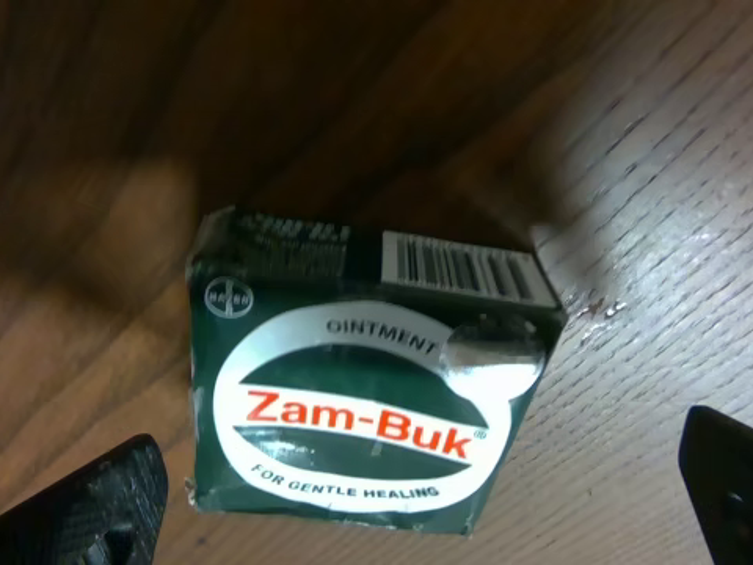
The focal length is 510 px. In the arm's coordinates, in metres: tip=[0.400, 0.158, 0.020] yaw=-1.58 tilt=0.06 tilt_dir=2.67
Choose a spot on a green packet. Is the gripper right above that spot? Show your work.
Green packet: pixel (374, 335)
Going straight down, the gripper lands at: (406, 456)
Offset right in the picture ~ -0.005 m
Offset up in the picture ~ 0.027 m
Picture right, in the arm's axes = (cos(yaw), sin(yaw)) = (cos(-1.58), sin(-1.58)) = (-0.009, -1.000)
Picture up, in the arm's axes = (-sin(yaw), cos(yaw)) = (1.000, -0.009)
Move = offset right * picture right + offset up * picture up = -0.005 * (-0.009, -1.000) + 0.027 * (1.000, -0.009) = (0.027, 0.005) m
Target = tip + move = (0.400, 0.158) + (0.027, 0.005) = (0.427, 0.163) m
Distance to move = sqrt(0.027**2 + 0.005**2) = 0.027 m
Lined up (within 0.02 m)? 0.027 >= 0.02, so no
